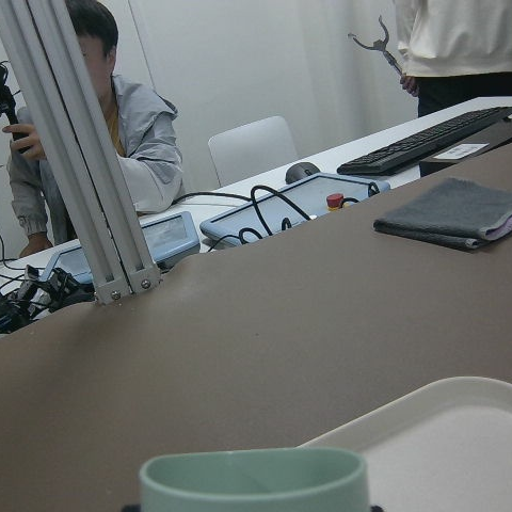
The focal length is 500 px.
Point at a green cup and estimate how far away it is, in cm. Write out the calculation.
Position in the image: (212, 479)
Opposite edges: (140, 479), (366, 479)
Size in the image = 366 − 140 = 226 px
True size ≈ 7.5 cm
Depth = focal length × true size / size in the image = 500 × 7.5 / 226 = 16.6 cm
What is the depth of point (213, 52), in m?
2.387
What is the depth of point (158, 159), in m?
1.240
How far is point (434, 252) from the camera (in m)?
0.448
